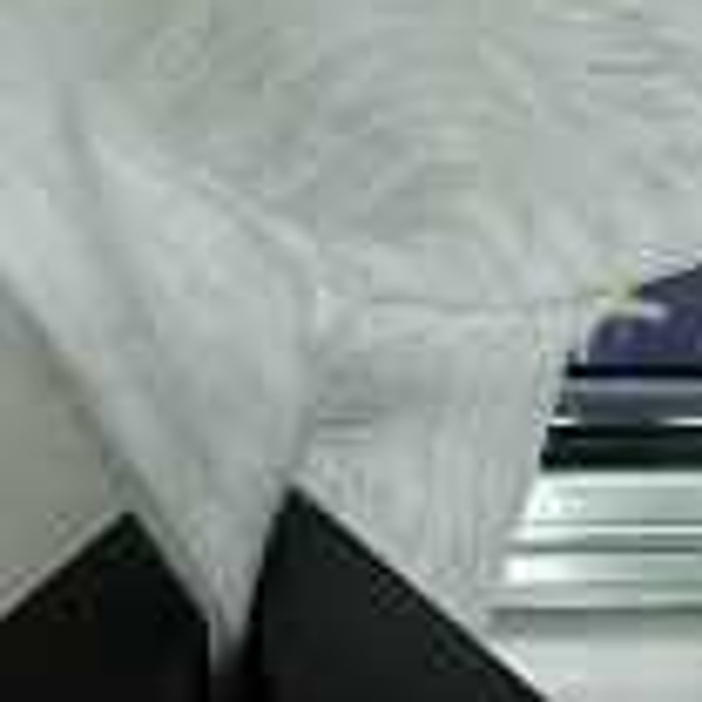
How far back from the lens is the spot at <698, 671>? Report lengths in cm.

43.6

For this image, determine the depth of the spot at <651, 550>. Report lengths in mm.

424

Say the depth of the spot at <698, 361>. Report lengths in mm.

407

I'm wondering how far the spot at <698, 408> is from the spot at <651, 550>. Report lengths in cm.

4.1

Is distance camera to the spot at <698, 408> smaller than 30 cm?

no

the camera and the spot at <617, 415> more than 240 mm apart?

yes

